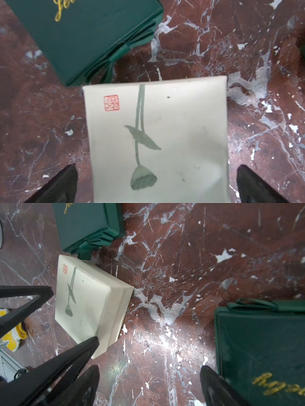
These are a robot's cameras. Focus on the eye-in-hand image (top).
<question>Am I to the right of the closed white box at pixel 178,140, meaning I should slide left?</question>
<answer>No</answer>
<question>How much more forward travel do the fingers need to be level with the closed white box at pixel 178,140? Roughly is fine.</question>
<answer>Approx. 1 centimeter.</answer>
